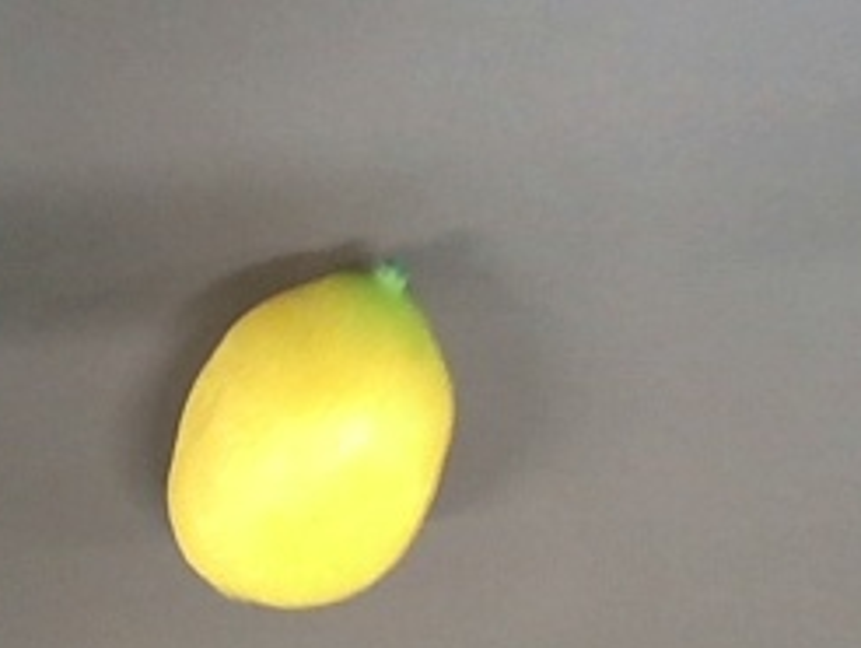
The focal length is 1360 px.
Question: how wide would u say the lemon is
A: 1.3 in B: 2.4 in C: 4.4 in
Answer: B: 2.4 in

